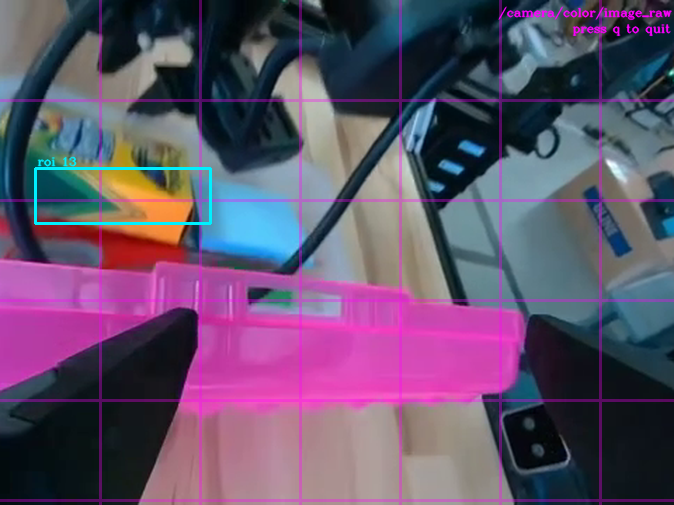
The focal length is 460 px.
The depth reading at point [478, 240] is 2350 millimeters.
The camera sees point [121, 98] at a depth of 327 millimeters.
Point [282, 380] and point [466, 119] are 572 millimeters apart.
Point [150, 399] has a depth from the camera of 85 millimeters.
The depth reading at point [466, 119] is 635 millimeters.
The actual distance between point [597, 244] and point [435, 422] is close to 3066 millimeters.
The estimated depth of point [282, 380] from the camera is 148 millimeters.
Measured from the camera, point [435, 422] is 326 millimeters away.
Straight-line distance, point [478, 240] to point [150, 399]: 2390 millimeters.
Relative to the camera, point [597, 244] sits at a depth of 2937 millimeters.
